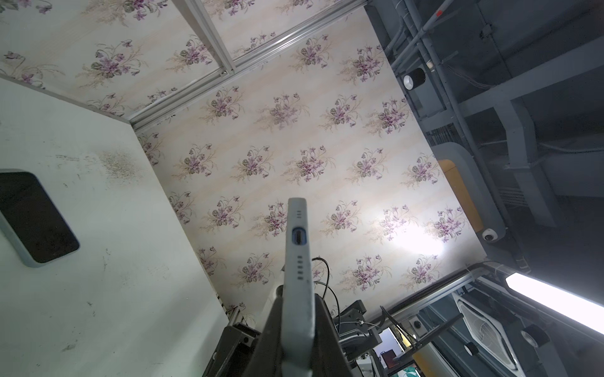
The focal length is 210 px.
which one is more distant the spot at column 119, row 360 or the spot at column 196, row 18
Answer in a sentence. Of the spot at column 119, row 360 and the spot at column 196, row 18, the more remote from the camera is the spot at column 196, row 18.
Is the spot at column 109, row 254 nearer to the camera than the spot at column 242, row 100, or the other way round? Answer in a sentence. Between the spot at column 109, row 254 and the spot at column 242, row 100, the nearer to the camera turns out to be the spot at column 109, row 254.
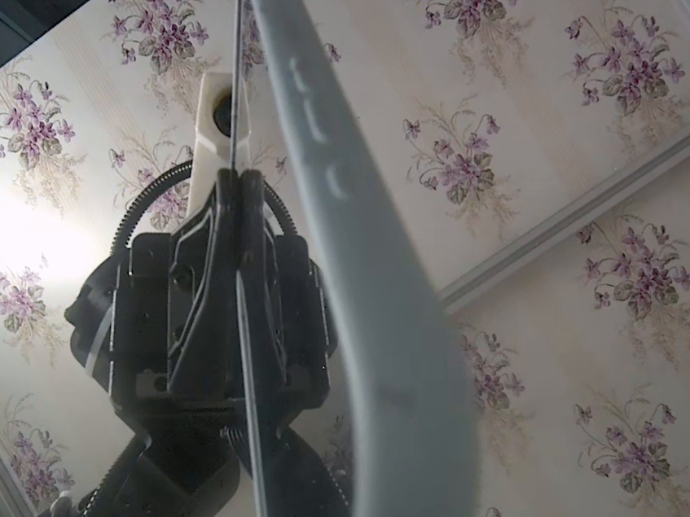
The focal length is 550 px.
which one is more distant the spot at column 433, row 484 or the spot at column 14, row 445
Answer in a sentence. Of the spot at column 433, row 484 and the spot at column 14, row 445, the more remote from the camera is the spot at column 14, row 445.
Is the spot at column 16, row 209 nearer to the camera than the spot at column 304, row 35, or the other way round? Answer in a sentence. Between the spot at column 16, row 209 and the spot at column 304, row 35, the nearer to the camera turns out to be the spot at column 304, row 35.
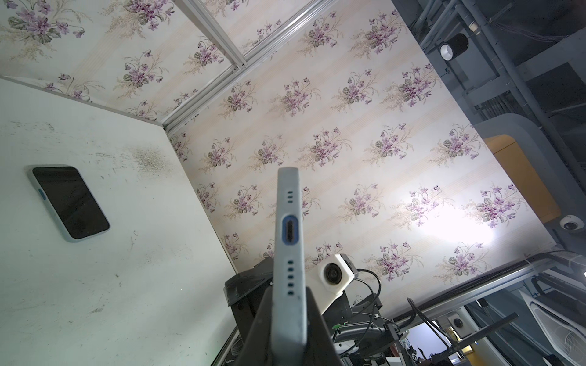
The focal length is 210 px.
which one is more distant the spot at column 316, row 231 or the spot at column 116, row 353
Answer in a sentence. Of the spot at column 316, row 231 and the spot at column 116, row 353, the more remote from the camera is the spot at column 316, row 231.
